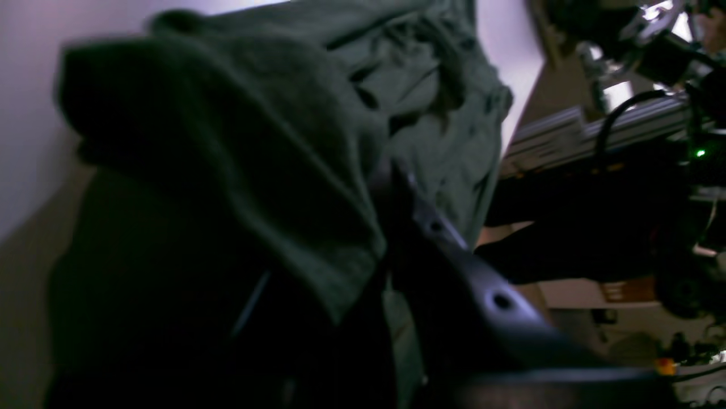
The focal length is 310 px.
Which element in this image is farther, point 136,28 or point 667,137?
point 667,137

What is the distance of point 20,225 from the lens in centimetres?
9.5

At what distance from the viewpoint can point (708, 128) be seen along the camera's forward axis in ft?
1.01

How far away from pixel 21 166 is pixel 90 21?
0.216ft

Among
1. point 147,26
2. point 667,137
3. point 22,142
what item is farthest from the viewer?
point 667,137

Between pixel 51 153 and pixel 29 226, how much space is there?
0.03 metres

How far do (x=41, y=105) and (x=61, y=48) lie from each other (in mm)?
25

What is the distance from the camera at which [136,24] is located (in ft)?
0.44

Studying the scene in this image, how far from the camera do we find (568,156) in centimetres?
79.4

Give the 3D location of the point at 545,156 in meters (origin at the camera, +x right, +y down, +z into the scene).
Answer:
(0.472, -0.137, 0.820)

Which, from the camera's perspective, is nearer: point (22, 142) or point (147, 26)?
point (22, 142)

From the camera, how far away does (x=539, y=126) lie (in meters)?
0.80

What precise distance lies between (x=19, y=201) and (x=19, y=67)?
4.8 cm

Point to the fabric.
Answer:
(238, 170)

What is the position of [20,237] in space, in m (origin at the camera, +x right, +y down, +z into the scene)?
(-0.109, 0.009, 0.094)

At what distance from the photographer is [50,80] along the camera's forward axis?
0.11 metres

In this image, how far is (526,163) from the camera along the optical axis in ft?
2.81

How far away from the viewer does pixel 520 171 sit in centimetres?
87.5
